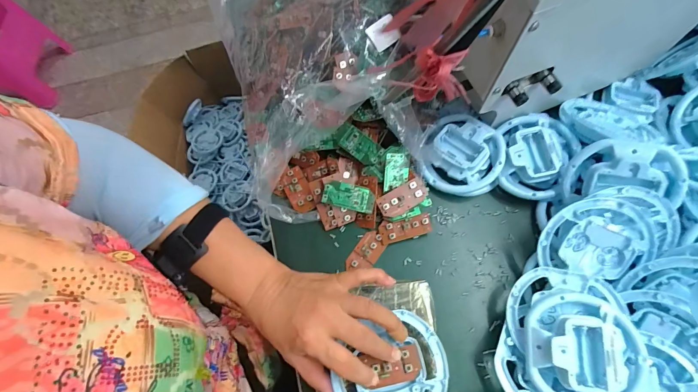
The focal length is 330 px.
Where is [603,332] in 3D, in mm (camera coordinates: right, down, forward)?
(228, 122, 298)

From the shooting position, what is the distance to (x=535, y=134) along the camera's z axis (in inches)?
15.73

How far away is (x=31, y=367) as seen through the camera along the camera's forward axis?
15.2cm

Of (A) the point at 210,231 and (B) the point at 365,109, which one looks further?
(B) the point at 365,109

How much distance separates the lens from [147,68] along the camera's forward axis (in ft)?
4.620

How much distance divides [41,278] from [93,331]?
0.038m

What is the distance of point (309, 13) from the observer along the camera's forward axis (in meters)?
0.447

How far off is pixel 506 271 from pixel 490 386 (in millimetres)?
122

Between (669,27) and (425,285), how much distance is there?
404mm

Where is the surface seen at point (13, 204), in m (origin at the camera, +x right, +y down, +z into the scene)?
(-0.192, 0.005, 0.190)

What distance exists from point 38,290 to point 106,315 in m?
0.033

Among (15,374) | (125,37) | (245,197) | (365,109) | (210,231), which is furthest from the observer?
(125,37)

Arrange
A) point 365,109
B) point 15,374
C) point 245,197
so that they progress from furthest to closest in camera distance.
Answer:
point 245,197 → point 365,109 → point 15,374

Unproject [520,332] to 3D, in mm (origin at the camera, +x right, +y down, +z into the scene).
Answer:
(171, 137, 332)

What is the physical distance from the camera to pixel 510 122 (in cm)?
41.6

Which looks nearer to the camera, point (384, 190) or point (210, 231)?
point (210, 231)

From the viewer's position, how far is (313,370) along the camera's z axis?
303mm

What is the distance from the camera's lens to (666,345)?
31.1 centimetres

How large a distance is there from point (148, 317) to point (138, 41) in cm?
166.1

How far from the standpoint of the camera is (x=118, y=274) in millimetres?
201

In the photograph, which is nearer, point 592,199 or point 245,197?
point 592,199

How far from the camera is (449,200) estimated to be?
1.364 feet

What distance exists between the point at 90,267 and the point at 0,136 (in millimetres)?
110
